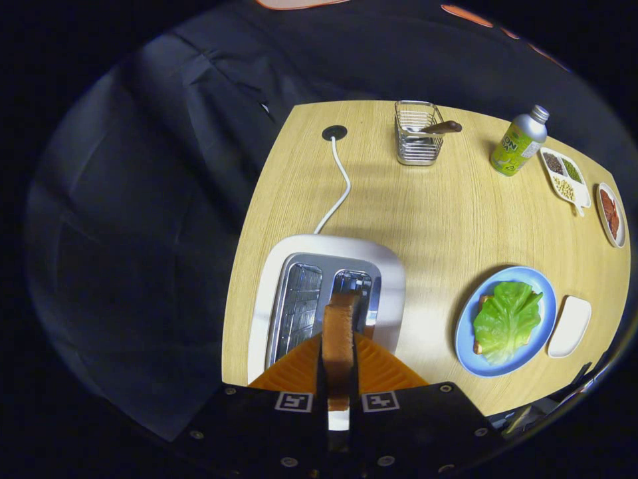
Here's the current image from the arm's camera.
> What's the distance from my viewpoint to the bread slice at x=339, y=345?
About 9.9cm
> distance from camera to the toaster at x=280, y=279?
About 18.9cm
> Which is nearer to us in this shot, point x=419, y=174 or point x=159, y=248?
Point x=419, y=174
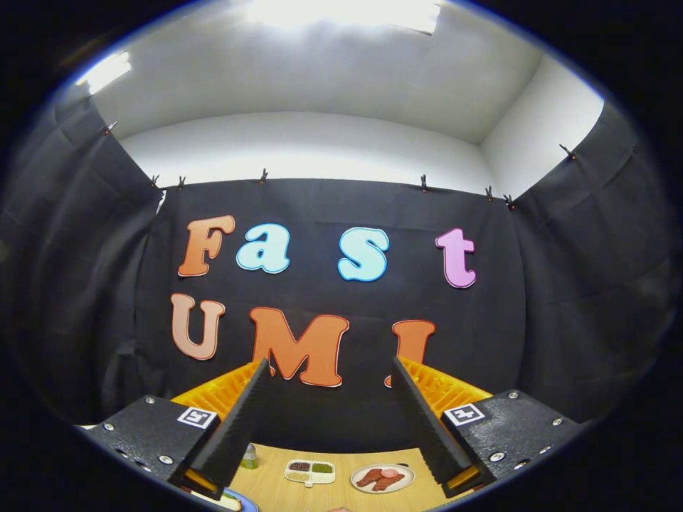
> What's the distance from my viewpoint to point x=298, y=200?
About 95.0cm
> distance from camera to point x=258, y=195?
About 98.1cm
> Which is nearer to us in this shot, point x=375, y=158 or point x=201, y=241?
Point x=201, y=241
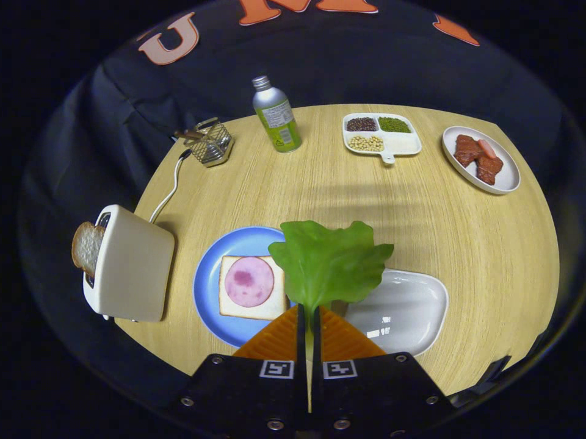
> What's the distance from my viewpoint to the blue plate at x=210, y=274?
About 30.4cm
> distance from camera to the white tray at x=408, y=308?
About 20.2cm
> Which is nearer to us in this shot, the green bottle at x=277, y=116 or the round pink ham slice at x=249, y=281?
The round pink ham slice
